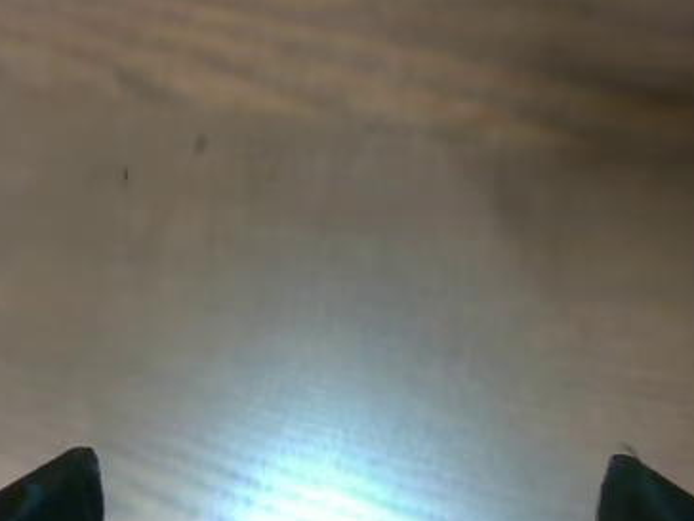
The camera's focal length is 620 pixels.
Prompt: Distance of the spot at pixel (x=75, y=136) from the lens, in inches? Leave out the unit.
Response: 11.3

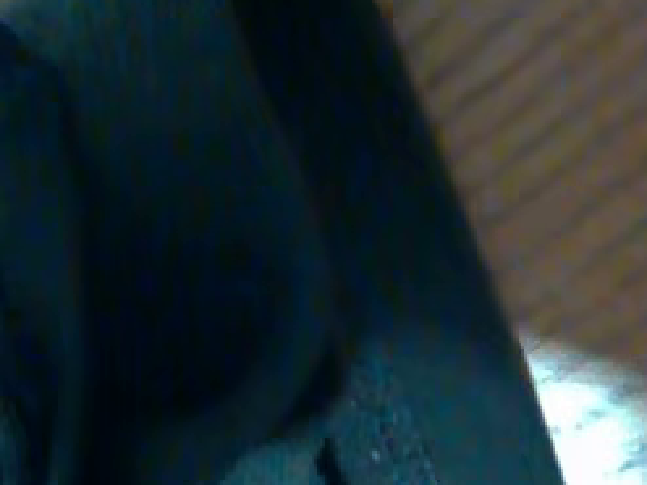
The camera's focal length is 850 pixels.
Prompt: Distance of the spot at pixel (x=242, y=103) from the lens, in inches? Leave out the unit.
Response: 3.9

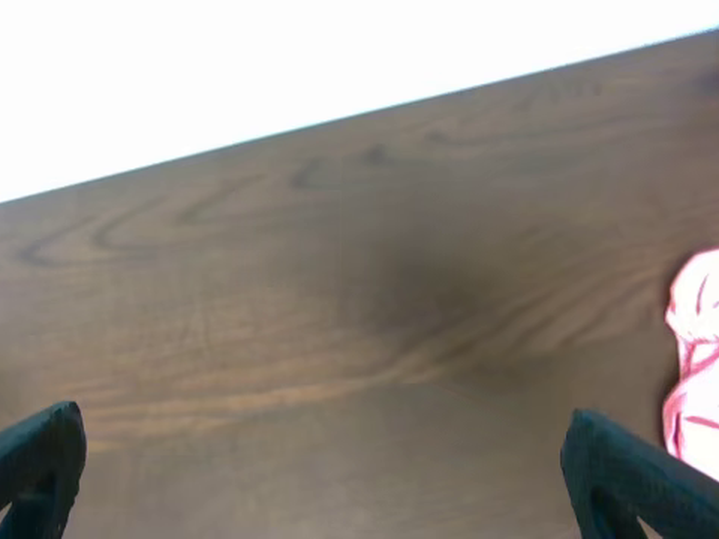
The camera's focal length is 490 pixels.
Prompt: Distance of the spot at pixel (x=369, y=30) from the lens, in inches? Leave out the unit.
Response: 20.5

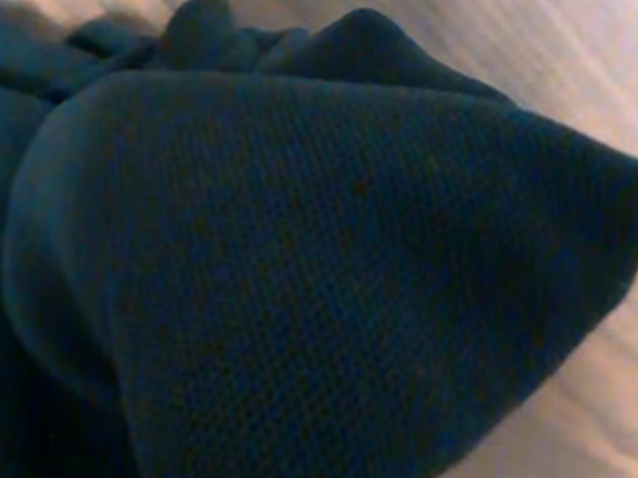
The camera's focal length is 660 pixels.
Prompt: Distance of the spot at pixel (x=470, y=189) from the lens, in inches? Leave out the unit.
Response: 3.0

